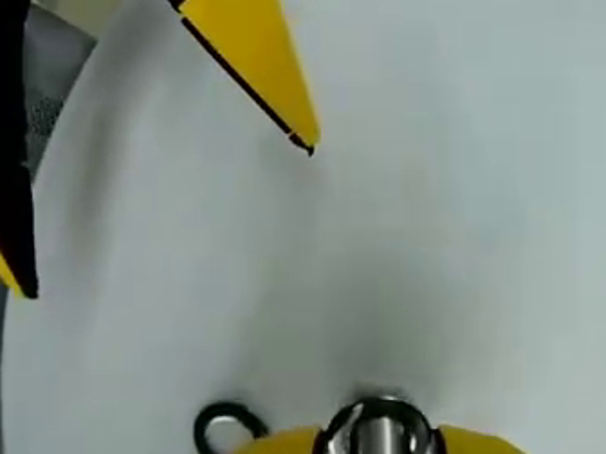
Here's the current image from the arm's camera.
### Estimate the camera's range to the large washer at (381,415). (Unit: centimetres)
It's 11.5 centimetres away.

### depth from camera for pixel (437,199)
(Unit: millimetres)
Depth: 133 millimetres.

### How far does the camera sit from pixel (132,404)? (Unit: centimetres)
The camera is 14.7 centimetres from pixel (132,404).

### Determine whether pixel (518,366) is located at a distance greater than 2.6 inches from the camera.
yes

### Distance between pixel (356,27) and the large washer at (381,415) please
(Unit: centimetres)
The distance is about 15.4 centimetres.

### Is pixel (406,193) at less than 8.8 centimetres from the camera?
no

